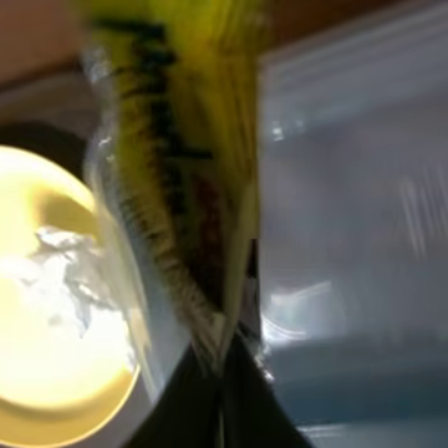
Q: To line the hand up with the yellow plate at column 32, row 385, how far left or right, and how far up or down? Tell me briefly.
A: Approximately 116 mm to the left and 136 mm down.
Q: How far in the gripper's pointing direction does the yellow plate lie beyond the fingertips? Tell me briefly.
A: About 123 mm along the axis.
